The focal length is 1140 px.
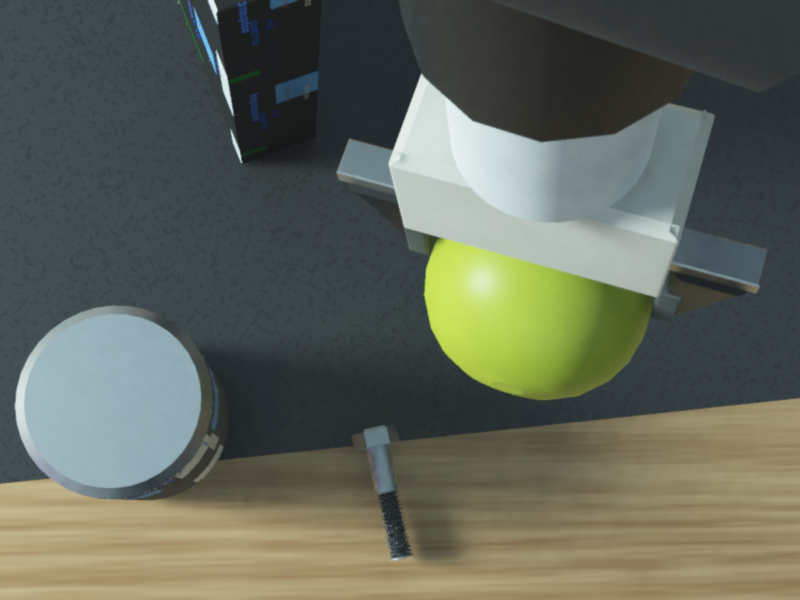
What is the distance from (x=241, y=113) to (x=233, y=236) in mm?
82

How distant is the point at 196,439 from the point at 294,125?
17.4 centimetres

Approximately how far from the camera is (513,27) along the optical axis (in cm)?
17.7

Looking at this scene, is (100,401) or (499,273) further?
(100,401)

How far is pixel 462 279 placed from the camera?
0.34 m

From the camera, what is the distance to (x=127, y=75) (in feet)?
1.87

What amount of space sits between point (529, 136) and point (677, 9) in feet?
0.22

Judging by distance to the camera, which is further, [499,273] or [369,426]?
[369,426]

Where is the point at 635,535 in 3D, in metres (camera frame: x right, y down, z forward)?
(0.114, 0.114, 0.551)

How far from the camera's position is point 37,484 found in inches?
20.91

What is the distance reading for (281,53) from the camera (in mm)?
449

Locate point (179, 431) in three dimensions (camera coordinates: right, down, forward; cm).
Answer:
(-8.3, 5.0, 43.2)

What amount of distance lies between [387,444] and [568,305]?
0.22 m

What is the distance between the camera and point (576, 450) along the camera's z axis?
556 millimetres

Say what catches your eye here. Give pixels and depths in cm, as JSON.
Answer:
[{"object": "can", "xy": [121, 406], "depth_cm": 43.1}]

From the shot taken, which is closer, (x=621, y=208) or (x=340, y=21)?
(x=621, y=208)

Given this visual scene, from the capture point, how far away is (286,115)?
0.52m

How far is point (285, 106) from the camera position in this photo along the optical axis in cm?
50.9
